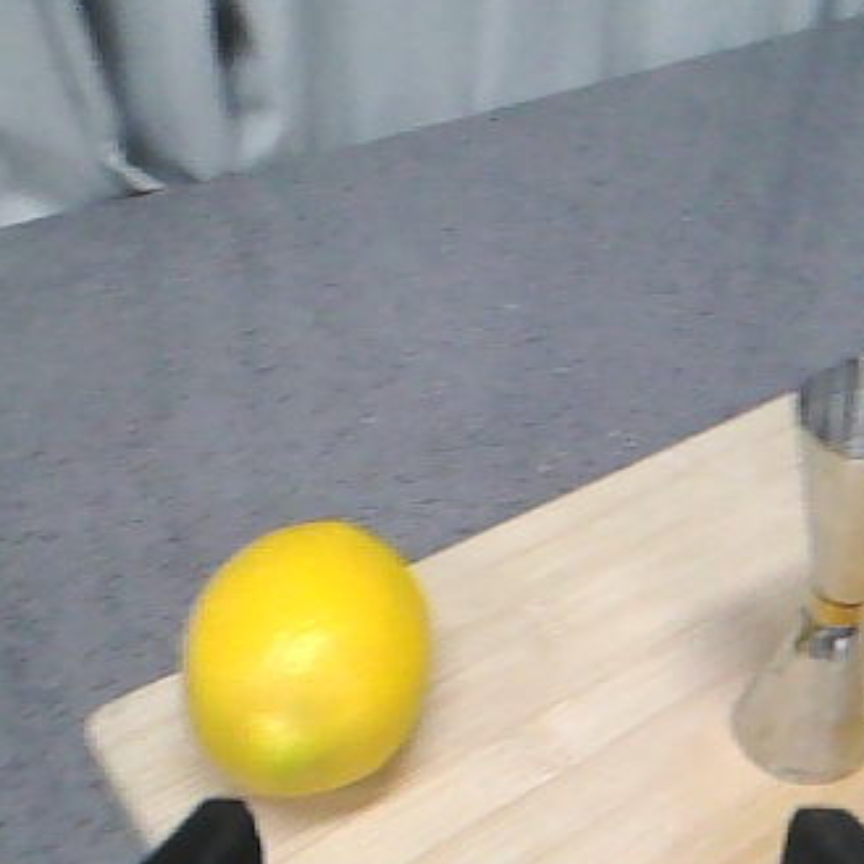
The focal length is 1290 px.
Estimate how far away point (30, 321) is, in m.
0.56
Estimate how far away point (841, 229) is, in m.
0.67
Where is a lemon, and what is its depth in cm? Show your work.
Pixel: (305, 628)
Edges: (307, 523), (307, 794)
Size in pixels = 794 - 523 = 271 px
True size: about 7.2 cm
Distance = focal length * true size / size in pixels = 1290 * 7.2 / 271 = 34.3 cm
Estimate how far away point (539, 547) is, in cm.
43.9
